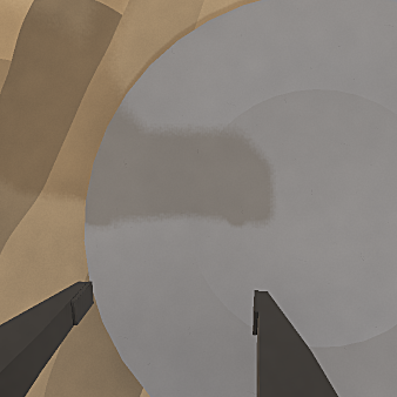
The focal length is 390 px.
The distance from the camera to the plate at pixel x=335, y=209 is 206 millimeters.
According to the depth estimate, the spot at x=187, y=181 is 227 millimeters from the camera.
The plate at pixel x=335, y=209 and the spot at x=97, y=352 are 152 millimeters apart.
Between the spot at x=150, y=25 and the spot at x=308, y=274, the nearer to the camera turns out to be the spot at x=308, y=274.
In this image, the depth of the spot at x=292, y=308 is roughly 201 millimeters.
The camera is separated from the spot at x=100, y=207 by 221 millimeters.
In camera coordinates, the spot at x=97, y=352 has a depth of 225 millimeters.
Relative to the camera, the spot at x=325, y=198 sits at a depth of 208 millimeters.
